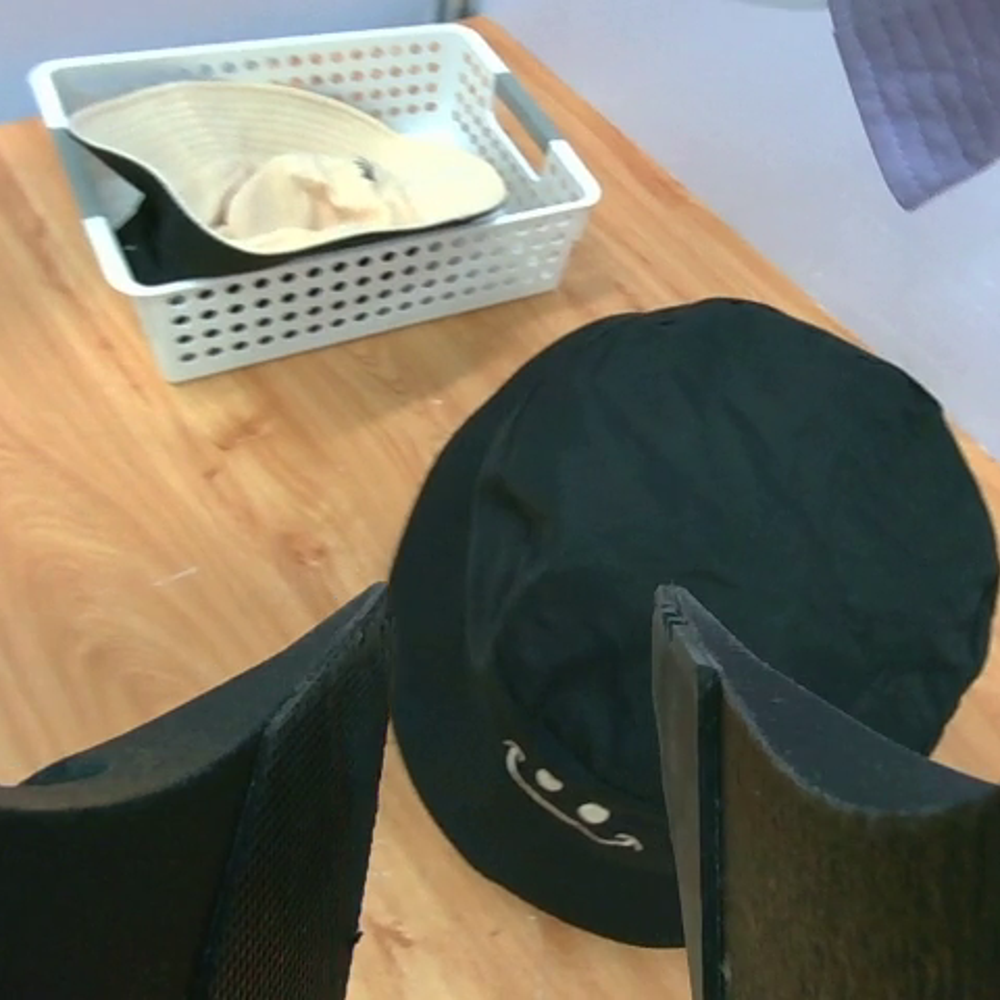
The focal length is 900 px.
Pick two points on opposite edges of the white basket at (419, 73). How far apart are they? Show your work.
True size ~ 29.9 cm
Opposite edges: (85, 229), (544, 116)
Size in the image = sqrt((544 - 85)**2 + (229 - 116)**2) = 473 px
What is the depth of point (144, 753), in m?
0.079
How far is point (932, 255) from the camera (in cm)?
59.6
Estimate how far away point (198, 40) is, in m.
0.699
